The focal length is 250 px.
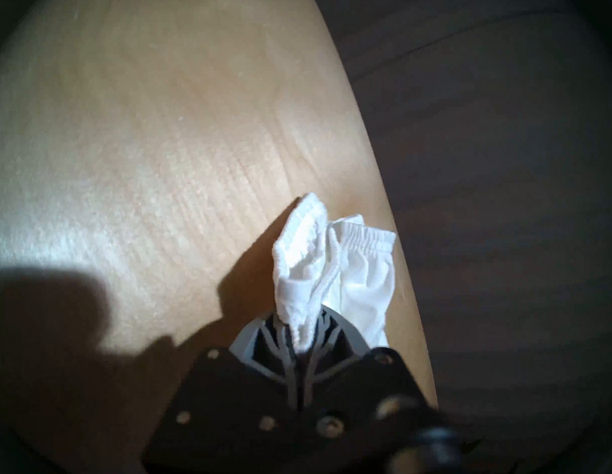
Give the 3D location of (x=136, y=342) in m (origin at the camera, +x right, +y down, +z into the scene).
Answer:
(-0.061, 0.038, 0.080)

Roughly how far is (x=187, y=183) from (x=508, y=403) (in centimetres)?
129.7

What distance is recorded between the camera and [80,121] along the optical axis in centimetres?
7.3

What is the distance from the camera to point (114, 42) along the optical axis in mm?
83

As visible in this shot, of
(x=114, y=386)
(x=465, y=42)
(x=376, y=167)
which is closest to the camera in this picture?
(x=114, y=386)

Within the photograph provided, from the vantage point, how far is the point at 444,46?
1.896 ft

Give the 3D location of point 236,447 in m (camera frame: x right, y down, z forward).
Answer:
(-0.015, 0.045, 0.045)

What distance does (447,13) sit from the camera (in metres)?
0.531

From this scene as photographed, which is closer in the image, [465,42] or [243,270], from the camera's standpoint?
[243,270]

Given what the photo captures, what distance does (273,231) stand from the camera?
14.4 cm

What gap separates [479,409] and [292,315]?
1259mm

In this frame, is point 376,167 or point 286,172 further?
point 376,167

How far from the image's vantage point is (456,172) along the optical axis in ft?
2.262

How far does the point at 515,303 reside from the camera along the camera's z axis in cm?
69.2

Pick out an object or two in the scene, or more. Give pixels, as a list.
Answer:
- gathered elastic waistband (301,241)

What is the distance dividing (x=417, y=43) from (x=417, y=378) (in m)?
0.825

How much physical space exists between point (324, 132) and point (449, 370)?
1075 millimetres

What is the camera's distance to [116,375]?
0.235 ft
